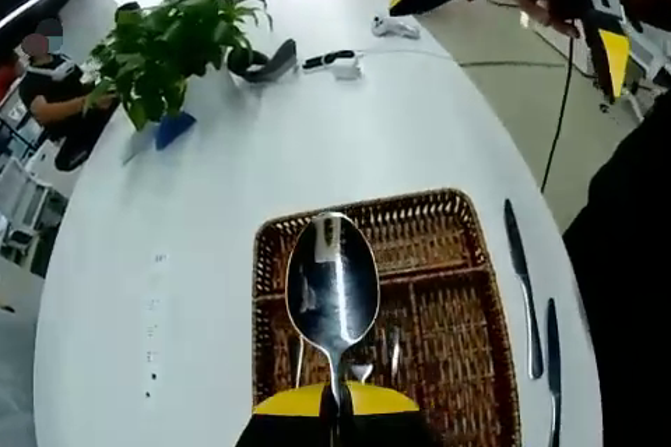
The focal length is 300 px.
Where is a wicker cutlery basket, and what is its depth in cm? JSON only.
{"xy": [441, 301], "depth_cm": 30.4}
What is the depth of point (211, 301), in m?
0.388
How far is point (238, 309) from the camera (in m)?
0.371
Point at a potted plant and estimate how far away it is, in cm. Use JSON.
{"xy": [164, 45], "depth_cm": 36.3}
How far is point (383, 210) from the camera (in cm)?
33.3
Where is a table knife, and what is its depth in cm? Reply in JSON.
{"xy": [517, 254], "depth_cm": 30.1}
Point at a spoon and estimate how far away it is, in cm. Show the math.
Pixel: (332, 289)
Endpoints: (288, 309), (378, 309)
Size in the image = 378 - 288 = 90 px
Physical size ~ 4.0 cm
Depth = focal length * physical size / size in the image = 300 * 4.0 / 90 = 13.3 cm
